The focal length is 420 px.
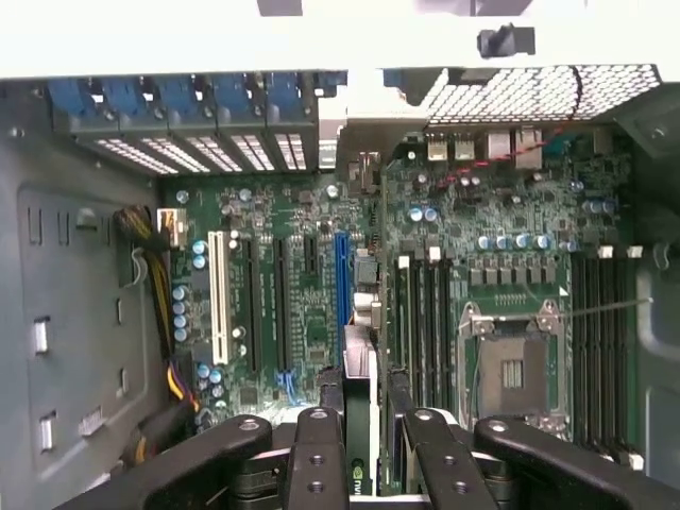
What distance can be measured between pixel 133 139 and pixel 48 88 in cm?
3.5

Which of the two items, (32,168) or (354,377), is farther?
(32,168)

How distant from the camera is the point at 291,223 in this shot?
283 millimetres

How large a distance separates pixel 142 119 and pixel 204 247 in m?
0.115

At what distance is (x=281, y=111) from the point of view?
0.568ft

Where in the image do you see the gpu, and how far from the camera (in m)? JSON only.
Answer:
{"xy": [361, 360], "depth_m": 0.141}

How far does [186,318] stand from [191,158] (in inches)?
4.28

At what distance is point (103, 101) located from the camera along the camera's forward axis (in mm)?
167

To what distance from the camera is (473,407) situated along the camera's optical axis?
0.945 feet

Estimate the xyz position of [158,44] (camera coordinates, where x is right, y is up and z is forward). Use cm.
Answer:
(-5.7, 6.8, 13.1)

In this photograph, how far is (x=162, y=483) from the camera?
0.254 ft

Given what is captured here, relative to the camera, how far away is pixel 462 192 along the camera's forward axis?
286 millimetres

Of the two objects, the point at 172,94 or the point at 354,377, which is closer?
the point at 354,377

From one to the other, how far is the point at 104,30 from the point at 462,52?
0.375ft

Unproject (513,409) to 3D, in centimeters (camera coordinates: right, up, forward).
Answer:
(12.1, -10.4, 28.9)

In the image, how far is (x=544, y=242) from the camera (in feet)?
0.927

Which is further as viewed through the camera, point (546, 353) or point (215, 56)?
point (546, 353)

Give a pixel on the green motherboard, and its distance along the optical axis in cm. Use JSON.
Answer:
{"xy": [308, 308], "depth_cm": 28.4}

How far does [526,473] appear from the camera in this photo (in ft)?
0.301
